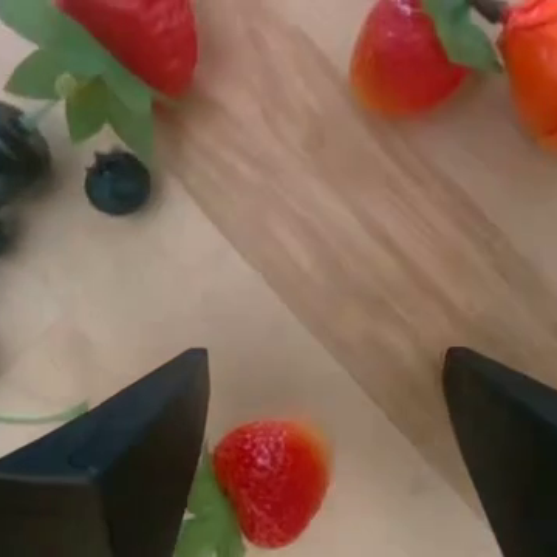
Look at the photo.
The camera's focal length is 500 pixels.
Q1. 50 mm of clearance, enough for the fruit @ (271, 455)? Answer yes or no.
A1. yes

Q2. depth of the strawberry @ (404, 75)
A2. approximately 100 mm

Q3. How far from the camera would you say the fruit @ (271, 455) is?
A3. approximately 103 mm

